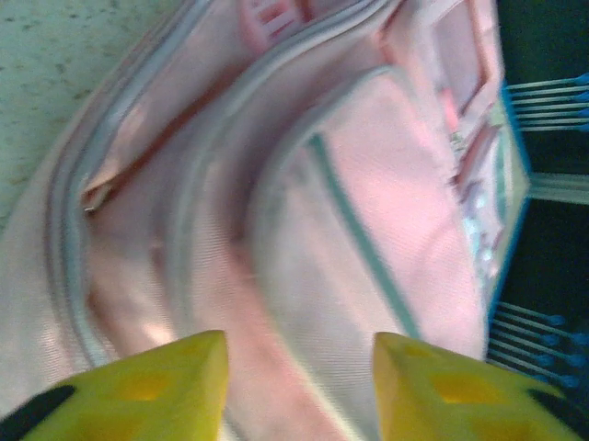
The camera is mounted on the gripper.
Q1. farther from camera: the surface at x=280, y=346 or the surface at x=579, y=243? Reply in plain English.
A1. The surface at x=579, y=243 is the more distant one.

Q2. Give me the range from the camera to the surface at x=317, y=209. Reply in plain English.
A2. It's about 16 cm away.

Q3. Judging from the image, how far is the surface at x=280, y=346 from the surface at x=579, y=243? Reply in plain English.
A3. Around 72 cm, point to point.

